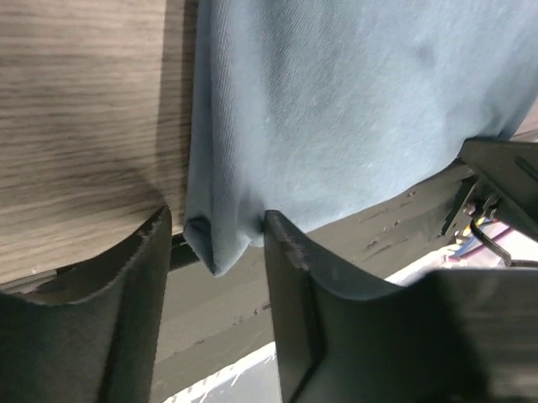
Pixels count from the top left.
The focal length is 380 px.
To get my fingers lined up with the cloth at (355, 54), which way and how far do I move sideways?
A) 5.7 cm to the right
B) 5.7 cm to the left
A
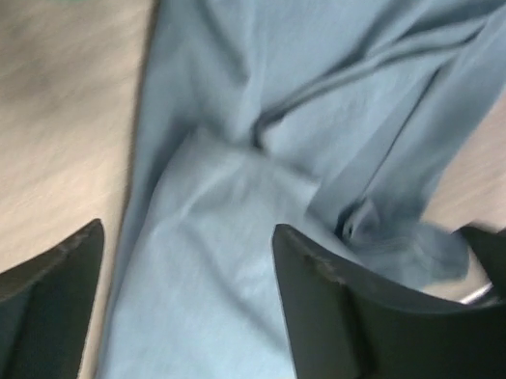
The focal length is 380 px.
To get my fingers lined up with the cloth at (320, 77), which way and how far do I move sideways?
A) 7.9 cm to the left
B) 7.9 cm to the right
B
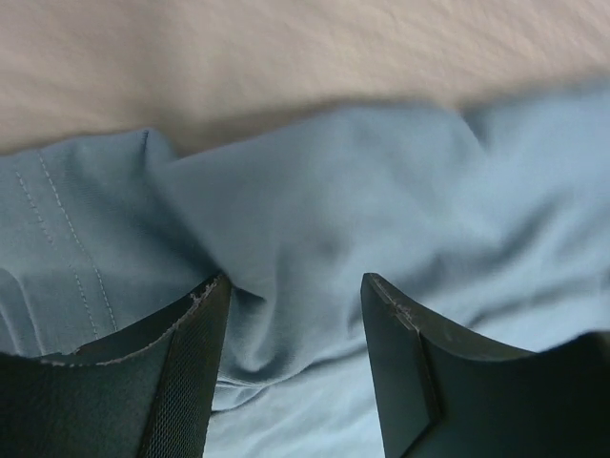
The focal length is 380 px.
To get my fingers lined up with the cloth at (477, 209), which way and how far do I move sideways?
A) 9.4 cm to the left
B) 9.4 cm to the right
B
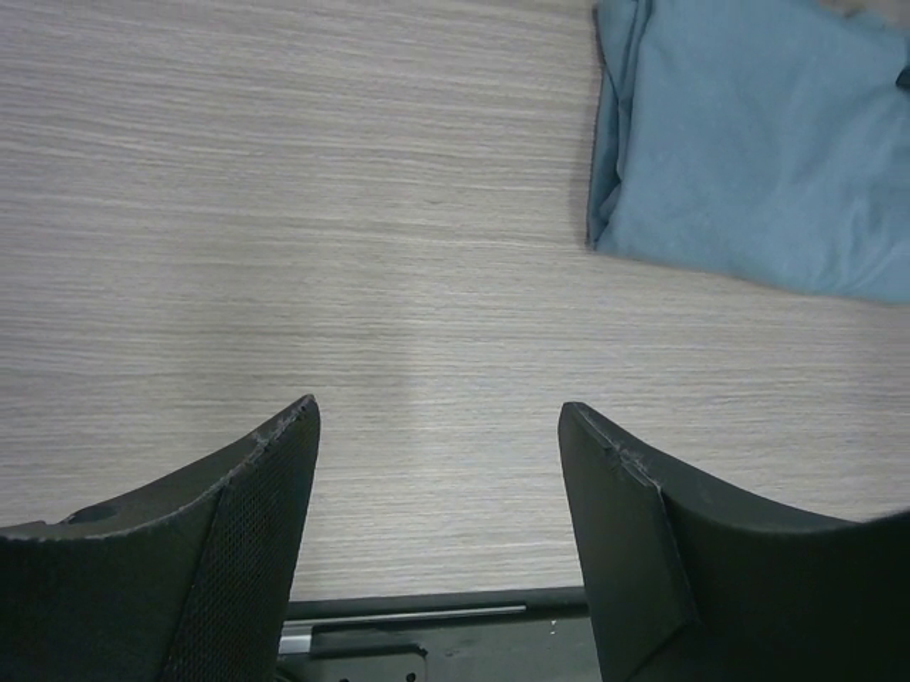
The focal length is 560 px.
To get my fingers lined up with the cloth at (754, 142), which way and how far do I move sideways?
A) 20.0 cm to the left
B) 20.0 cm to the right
B
